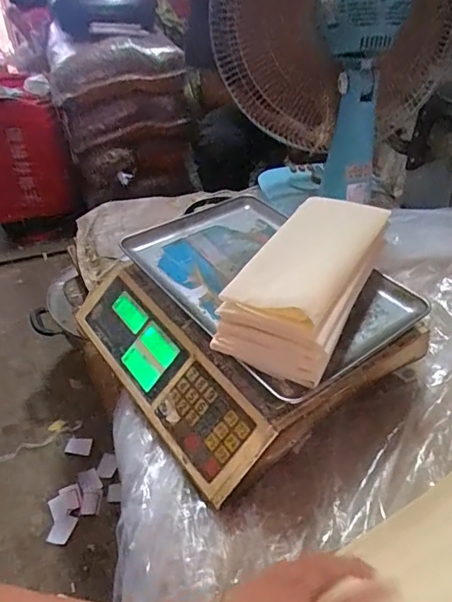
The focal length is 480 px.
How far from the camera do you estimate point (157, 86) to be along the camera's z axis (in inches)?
63.14

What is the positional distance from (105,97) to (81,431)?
109.8cm

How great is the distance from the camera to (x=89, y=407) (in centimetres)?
112.2

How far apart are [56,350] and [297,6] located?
38.72 inches

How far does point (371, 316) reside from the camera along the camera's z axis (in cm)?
54.8

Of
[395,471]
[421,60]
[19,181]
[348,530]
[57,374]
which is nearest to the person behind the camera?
[348,530]

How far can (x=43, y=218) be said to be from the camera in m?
1.735

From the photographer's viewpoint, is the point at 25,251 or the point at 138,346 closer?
the point at 138,346

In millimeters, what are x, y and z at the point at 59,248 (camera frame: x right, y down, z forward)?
(-572, -182, 1639)

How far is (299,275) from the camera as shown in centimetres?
47.4

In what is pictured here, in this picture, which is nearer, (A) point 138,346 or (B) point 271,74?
(A) point 138,346

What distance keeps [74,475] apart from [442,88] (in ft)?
3.473

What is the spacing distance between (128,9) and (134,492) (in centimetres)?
172.1

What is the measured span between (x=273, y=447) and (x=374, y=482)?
12.7 cm

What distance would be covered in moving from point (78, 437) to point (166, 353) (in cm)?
63.1

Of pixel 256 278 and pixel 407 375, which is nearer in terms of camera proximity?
pixel 256 278

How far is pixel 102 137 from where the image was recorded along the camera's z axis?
163.3 centimetres

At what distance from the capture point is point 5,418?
1.136 meters

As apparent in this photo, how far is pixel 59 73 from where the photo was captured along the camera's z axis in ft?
4.750

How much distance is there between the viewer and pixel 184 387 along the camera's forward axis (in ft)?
1.708

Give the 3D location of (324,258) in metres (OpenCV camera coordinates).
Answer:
(0.103, -0.045, 0.496)

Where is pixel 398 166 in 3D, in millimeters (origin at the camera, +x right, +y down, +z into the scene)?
(351, -274, 967)

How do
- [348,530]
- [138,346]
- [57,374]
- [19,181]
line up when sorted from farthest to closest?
[19,181], [57,374], [138,346], [348,530]
